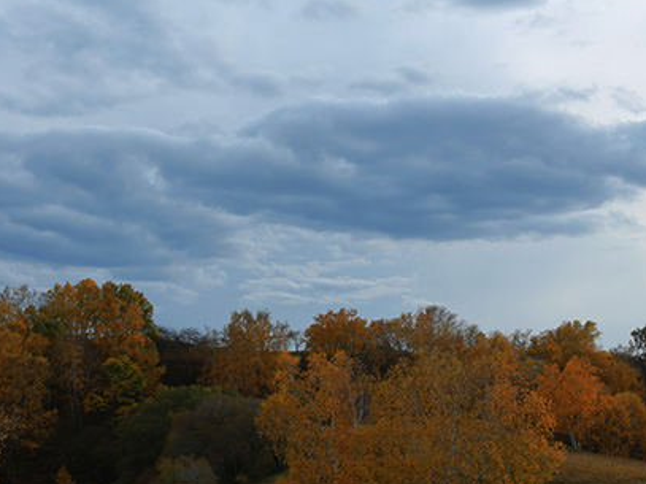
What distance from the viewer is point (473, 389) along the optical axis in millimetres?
57350

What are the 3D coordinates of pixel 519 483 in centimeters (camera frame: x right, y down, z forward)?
(1114, 1369, 5401)

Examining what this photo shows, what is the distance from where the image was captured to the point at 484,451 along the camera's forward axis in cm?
5387

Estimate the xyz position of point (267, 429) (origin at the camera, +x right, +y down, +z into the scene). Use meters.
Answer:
(-3.54, 12.02, 61.34)

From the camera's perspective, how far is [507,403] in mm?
56172

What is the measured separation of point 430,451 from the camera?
177 feet

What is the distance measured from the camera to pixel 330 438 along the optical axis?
57.4m

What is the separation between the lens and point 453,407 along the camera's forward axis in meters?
55.4

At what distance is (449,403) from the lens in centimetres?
5541

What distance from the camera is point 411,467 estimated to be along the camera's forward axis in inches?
2130

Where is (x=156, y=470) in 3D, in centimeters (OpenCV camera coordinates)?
(-1333, 1835, 7654)

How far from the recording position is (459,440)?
179 feet
